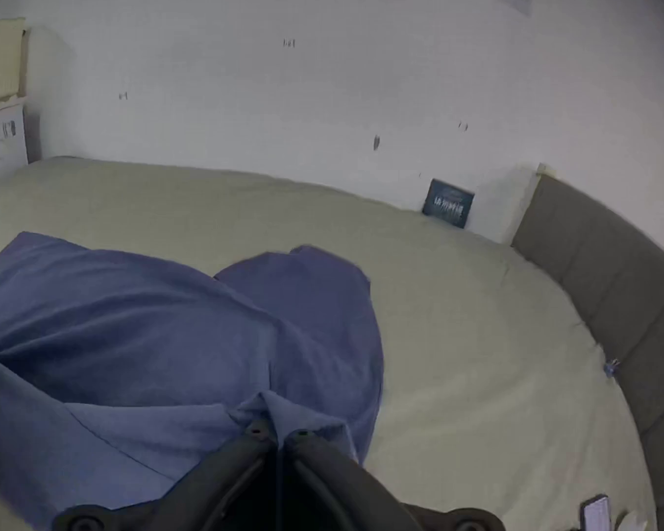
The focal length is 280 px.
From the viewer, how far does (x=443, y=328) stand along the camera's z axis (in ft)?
1.259

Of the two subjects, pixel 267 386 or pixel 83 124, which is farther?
pixel 83 124

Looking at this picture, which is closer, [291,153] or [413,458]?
[413,458]

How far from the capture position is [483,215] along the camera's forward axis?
965 millimetres

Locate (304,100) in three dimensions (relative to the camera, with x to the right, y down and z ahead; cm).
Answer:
(-7.0, -53.9, 80.9)

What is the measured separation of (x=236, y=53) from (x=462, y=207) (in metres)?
0.940

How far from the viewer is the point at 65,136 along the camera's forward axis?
800mm

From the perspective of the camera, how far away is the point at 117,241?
1.201ft

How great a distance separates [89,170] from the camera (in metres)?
0.682

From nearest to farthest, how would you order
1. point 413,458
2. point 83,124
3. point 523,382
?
point 413,458 < point 523,382 < point 83,124

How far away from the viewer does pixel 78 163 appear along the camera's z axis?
0.746m

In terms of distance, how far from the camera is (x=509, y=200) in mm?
925

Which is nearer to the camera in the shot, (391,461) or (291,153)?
(391,461)

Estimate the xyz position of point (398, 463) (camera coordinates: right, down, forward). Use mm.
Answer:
(66, 171, 203)

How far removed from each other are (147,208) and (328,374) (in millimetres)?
510

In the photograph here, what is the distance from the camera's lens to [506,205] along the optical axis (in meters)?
0.934

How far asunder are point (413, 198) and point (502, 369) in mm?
733

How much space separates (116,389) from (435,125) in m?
1.026

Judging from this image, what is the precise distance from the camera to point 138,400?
0.574ft

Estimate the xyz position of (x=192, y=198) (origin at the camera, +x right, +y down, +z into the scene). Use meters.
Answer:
(-0.320, -0.166, 0.587)

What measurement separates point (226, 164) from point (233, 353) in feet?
2.789

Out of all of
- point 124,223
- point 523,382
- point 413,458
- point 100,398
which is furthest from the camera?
point 124,223

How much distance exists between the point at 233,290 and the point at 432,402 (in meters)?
0.258
